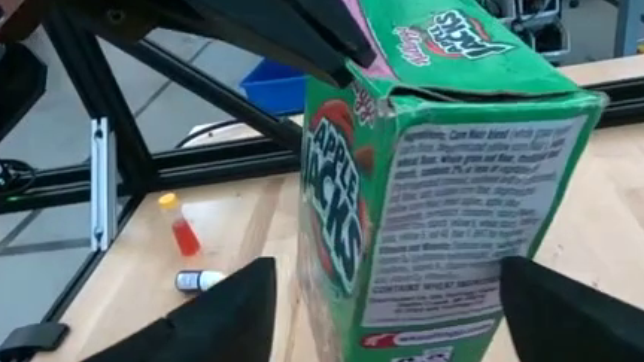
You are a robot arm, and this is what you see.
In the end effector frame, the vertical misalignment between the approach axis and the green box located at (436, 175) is 2.8 cm up.
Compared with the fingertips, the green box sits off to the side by 0.7 cm right.
